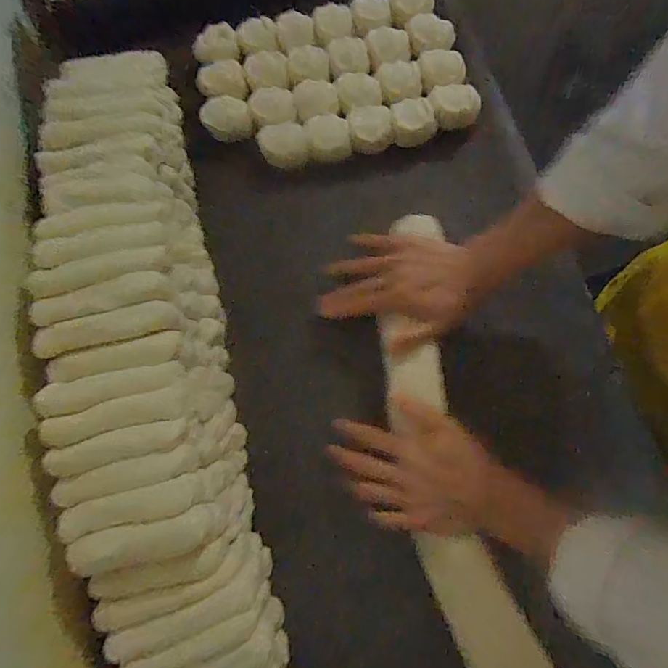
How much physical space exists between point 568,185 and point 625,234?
0.067 m

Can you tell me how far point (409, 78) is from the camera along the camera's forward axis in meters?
0.569

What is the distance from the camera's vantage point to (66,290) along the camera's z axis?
414 mm

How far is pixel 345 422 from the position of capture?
512 mm

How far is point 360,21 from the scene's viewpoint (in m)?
0.583

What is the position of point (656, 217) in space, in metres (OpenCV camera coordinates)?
(0.267, -0.096, 0.364)

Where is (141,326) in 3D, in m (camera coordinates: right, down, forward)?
(-0.168, -0.008, 0.407)

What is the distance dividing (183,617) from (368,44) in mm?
666

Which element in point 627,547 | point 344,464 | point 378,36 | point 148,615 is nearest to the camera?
point 627,547

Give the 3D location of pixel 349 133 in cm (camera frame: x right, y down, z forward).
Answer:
(2.0, -24.8, 55.1)

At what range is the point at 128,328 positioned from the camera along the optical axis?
1.335 feet

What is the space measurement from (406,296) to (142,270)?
0.262 meters

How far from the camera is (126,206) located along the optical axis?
43.7 centimetres

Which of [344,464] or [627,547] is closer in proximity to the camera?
[627,547]

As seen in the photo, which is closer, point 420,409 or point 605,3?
point 420,409

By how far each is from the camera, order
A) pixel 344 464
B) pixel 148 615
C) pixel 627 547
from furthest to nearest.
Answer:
pixel 344 464
pixel 148 615
pixel 627 547

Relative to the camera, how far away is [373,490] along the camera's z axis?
472mm

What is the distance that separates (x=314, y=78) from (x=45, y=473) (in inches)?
20.92

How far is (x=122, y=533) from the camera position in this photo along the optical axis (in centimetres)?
39.0

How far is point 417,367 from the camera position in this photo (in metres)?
0.483

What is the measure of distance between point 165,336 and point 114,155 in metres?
0.206

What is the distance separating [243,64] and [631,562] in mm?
684

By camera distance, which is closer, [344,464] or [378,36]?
[344,464]
